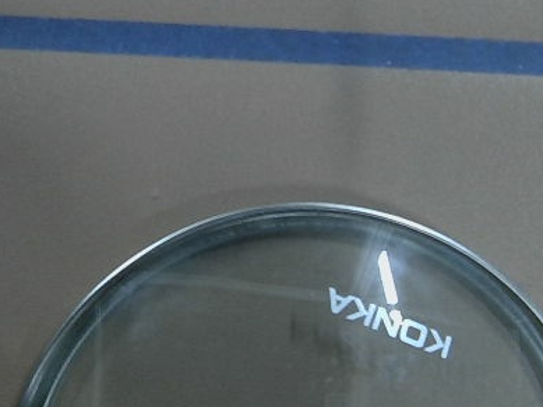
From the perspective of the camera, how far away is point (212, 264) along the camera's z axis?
0.190 m

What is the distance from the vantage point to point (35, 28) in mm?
191

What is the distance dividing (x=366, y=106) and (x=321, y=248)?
0.145ft

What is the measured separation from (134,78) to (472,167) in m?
0.104

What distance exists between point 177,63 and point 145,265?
2.38 inches

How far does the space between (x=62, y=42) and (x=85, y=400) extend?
106 mm

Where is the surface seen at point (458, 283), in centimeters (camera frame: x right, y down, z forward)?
(5.5, 2.4, 19.3)

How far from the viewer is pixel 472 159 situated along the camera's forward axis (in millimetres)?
197

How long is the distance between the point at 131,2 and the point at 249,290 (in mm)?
92

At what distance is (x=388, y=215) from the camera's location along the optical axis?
0.194 meters

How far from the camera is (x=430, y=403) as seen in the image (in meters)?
0.192

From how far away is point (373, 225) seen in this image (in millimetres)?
193

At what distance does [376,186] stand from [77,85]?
9.3cm

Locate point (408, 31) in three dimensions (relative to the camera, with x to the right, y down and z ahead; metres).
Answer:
(0.040, -0.051, 0.197)

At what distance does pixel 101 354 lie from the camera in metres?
0.187

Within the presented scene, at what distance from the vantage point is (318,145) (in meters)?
0.194

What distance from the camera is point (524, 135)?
0.649 feet

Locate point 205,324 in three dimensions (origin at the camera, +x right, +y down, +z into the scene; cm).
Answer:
(-1.9, 3.6, 18.9)
